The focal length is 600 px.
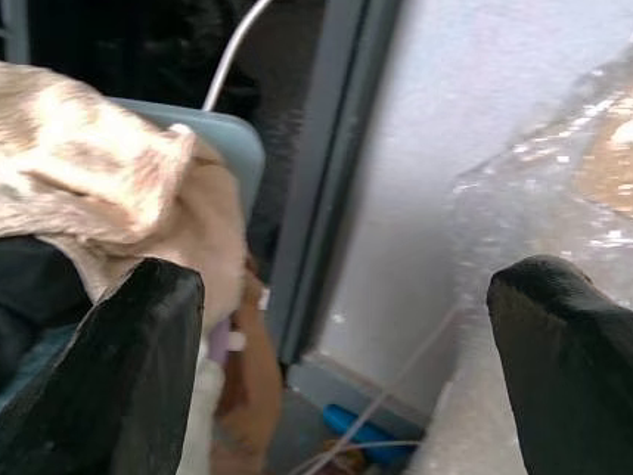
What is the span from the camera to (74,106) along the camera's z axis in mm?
432

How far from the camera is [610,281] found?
0.766 ft

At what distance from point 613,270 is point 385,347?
0.778 metres

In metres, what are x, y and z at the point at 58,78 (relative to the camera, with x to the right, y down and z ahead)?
(-0.197, -0.121, 0.449)

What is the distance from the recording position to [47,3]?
3.711ft

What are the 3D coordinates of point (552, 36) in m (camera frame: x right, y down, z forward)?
(0.279, -0.239, 0.716)

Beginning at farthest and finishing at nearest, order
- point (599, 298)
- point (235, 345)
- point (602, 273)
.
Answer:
point (235, 345)
point (602, 273)
point (599, 298)

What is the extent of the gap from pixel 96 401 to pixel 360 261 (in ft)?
2.971

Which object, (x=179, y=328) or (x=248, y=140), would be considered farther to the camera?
(x=248, y=140)

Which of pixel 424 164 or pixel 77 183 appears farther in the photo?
pixel 424 164

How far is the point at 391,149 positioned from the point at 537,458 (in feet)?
2.649

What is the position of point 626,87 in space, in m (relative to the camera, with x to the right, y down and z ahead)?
(0.123, -0.060, 0.241)

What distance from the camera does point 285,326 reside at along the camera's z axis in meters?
1.054

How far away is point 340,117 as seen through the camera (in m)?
0.862

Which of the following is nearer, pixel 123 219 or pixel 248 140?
pixel 123 219

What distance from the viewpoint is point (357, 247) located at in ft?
3.136

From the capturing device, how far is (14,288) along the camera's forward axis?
312 millimetres

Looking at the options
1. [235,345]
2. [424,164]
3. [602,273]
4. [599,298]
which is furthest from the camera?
[424,164]

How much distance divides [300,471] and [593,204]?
84.5 centimetres

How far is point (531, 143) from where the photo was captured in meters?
0.262

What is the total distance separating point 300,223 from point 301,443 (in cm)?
37.6

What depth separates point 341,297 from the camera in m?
1.006

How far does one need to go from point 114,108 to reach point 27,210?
0.380 ft
